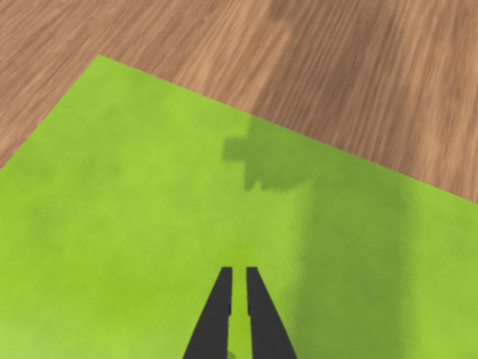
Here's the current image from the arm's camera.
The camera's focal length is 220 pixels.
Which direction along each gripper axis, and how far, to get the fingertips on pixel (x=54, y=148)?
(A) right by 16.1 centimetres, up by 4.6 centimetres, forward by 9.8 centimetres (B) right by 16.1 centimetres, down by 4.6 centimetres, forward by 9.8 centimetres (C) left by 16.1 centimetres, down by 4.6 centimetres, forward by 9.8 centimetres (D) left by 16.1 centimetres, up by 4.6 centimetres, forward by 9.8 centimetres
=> D
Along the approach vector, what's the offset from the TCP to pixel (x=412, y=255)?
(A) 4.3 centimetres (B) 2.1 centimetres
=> A
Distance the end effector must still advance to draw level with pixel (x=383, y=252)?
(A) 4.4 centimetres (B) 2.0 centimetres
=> A
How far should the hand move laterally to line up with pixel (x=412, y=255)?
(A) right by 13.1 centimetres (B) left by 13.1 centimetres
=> A
